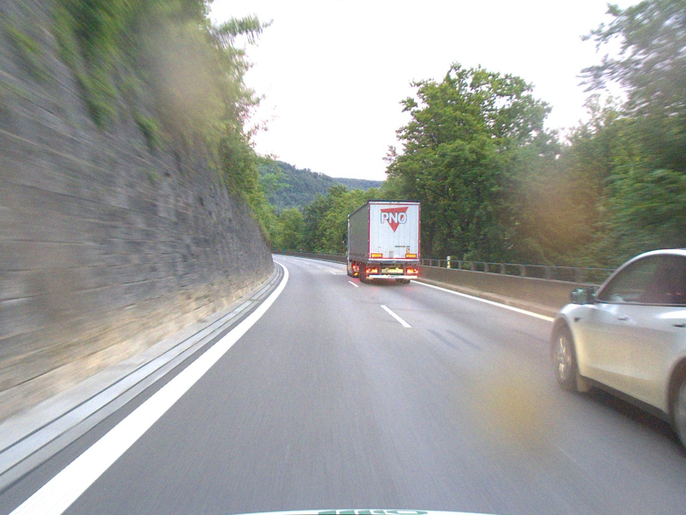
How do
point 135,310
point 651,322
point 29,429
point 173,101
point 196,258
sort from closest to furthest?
point 29,429, point 651,322, point 135,310, point 196,258, point 173,101

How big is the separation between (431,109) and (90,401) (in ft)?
176

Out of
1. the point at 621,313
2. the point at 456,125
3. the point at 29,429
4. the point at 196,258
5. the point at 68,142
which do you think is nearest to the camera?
the point at 29,429

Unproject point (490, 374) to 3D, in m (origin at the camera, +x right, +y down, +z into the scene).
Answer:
(1.91, 1.44, 8.99)

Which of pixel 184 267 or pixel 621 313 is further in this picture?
pixel 184 267

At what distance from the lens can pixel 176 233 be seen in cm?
1446

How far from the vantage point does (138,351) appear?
9857 mm

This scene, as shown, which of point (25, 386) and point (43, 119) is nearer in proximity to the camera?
point (25, 386)

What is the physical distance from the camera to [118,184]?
1088 centimetres

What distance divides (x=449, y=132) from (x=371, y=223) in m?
28.9

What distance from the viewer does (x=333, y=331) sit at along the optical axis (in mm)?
13628

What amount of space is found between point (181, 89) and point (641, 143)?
66.4 feet

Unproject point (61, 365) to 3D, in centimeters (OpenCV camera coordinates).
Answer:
(-294, 108, 721)

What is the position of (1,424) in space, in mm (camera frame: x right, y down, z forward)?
(-2829, 1319, 5725)

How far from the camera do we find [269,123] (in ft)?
94.2

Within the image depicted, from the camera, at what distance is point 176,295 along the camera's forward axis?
43.1 ft

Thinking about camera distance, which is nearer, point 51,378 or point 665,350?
point 665,350

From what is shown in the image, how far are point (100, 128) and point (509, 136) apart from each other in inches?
2131

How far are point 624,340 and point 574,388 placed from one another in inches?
59.0

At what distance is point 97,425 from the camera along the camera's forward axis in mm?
6019

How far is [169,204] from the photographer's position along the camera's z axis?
47.7 feet

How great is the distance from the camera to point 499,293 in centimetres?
2562

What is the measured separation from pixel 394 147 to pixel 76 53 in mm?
61913
